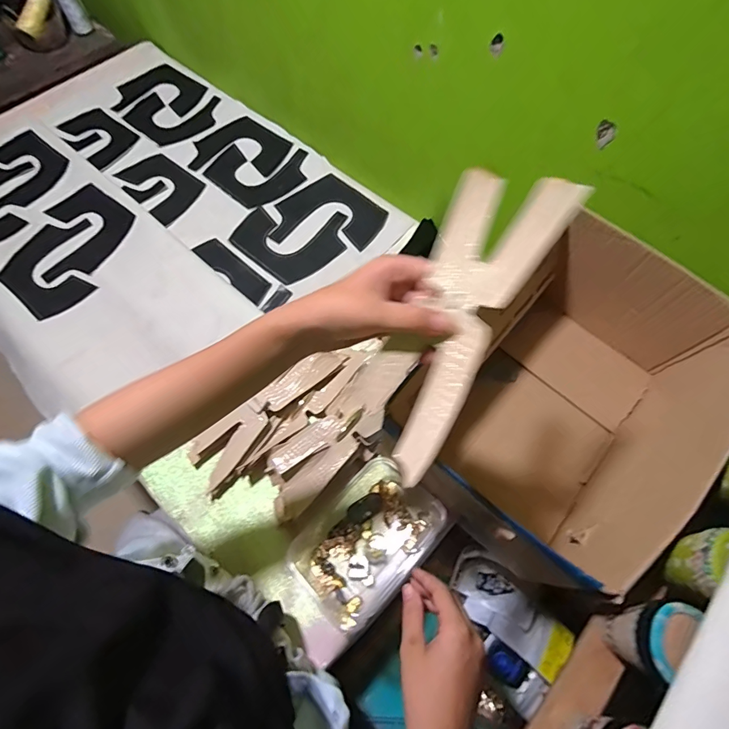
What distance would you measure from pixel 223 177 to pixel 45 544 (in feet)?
2.498

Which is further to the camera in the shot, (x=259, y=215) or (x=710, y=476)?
(x=259, y=215)

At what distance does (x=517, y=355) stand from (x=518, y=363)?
13 millimetres

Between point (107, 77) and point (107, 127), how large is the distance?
15.7 centimetres

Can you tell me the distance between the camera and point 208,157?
0.836 metres

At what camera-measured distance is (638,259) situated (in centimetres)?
49.4

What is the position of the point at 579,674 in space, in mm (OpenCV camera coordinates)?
(191, 276, 365)

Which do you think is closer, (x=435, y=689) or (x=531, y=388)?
(x=435, y=689)

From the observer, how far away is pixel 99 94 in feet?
2.978

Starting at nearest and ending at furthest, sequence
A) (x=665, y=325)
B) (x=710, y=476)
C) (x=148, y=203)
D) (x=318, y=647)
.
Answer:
(x=710, y=476) < (x=318, y=647) < (x=665, y=325) < (x=148, y=203)

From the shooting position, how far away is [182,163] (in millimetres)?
830

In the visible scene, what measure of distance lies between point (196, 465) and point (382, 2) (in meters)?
0.646

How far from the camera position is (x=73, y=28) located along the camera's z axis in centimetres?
103.2

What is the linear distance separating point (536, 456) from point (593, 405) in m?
0.120

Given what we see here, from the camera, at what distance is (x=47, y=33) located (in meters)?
1.008

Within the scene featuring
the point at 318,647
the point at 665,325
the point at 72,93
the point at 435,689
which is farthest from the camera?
the point at 72,93

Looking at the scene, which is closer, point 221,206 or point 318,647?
point 318,647

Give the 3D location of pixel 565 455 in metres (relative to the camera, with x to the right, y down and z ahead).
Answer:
(0.268, 0.121, 0.545)

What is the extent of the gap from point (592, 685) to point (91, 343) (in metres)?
0.763

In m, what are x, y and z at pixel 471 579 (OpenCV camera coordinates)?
(0.149, 0.300, 0.572)

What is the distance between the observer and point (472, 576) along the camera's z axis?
22.67 inches

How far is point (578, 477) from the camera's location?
1.744 ft

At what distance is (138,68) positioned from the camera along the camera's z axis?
95.7 centimetres
